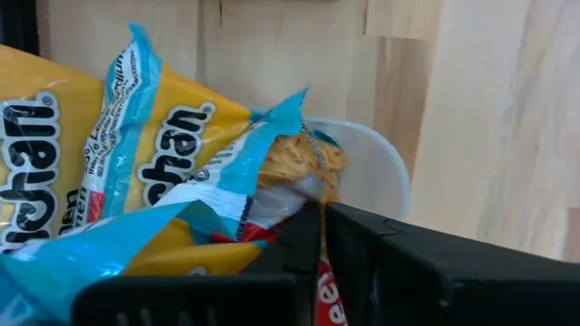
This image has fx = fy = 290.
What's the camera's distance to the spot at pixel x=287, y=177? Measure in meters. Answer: Roughly 0.106 m from the viewpoint.
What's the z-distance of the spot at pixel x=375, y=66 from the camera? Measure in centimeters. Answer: That's 15.9 cm.
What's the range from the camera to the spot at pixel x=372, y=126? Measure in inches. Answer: Estimated at 6.5 in.
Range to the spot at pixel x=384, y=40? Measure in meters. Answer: I'd estimate 0.156 m.
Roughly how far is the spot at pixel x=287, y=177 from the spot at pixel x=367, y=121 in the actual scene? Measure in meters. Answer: Just about 0.079 m.
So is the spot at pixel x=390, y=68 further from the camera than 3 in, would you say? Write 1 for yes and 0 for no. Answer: 1
